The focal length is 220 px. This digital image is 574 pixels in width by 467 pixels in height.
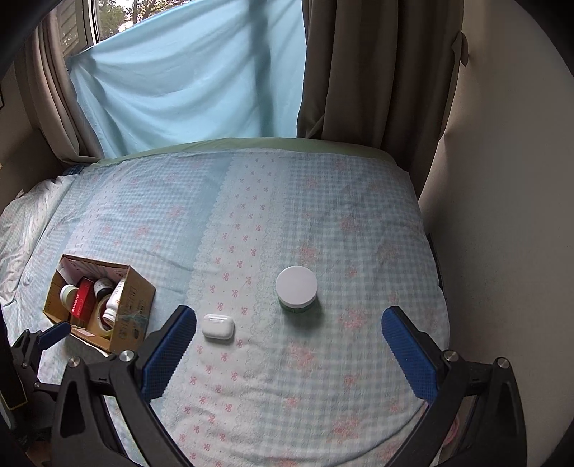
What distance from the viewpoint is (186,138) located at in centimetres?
92.4

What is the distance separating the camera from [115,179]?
64.5 cm

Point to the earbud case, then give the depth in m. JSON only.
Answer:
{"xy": [218, 325], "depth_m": 0.351}

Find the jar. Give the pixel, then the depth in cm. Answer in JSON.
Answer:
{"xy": [296, 287], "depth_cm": 34.5}

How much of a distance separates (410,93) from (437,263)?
1.840 feet

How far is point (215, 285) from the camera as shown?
41.0 cm

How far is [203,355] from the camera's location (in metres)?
0.337

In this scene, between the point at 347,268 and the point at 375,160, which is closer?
the point at 347,268

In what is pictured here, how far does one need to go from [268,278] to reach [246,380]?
0.633 feet

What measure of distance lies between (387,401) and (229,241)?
17.23 inches

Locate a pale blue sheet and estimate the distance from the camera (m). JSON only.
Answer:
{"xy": [187, 75], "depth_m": 0.650}

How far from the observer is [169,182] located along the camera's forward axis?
58.9 centimetres

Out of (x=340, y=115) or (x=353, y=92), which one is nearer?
(x=353, y=92)

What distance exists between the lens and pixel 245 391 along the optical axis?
30.1 centimetres

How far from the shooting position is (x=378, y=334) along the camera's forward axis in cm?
33.6

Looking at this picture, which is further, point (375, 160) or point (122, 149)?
point (122, 149)

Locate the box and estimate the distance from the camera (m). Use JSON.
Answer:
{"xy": [135, 305], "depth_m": 0.333}

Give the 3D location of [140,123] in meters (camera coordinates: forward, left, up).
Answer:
(0.834, 0.769, 0.642)

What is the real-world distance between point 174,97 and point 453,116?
1098 mm

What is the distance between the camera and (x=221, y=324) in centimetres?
35.2

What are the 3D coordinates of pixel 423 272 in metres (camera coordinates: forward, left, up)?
(0.400, -0.293, -0.058)
